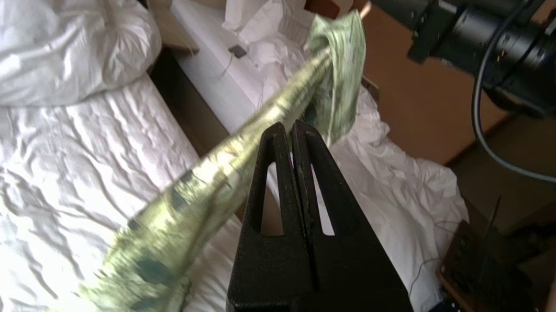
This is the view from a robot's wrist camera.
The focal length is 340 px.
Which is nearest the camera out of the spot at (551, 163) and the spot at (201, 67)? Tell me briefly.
The spot at (201, 67) is nearer the lens.
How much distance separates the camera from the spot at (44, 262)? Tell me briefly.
I'd estimate 0.59 meters.
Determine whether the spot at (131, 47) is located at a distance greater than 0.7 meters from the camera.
yes
